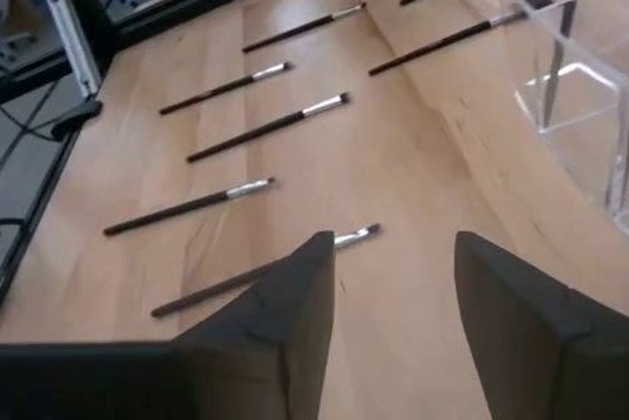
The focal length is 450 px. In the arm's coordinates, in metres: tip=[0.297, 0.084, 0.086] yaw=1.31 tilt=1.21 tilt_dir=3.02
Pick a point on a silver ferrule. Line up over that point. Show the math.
Silver ferrule: pixel (259, 185)
Spot straight below the gripper: (470, 403)
Gap right in the image ≈ -0.115 m
Gap up in the image ≈ 0.155 m
Image right, in the arm's axes = (cos(yaw), sin(yaw)) = (cos(1.31), sin(1.31)) = (0.258, 0.966)
Image up, in the arm's axes = (-sin(yaw), cos(yaw)) = (-0.966, 0.258)
Move = gap right × image right + gap up × image up = -0.115 × (0.258, 0.966) + 0.155 × (-0.966, 0.258) = (-0.179, -0.071) m
Goal = tip + move = (0.297, 0.084) + (-0.179, -0.071) = (0.118, 0.013) m
Distance to move = √((-0.179)² + (-0.071)²) = 0.193 m
Lined up before moving (within 0.02 m)? 0.193 ≥ 0.02, so no
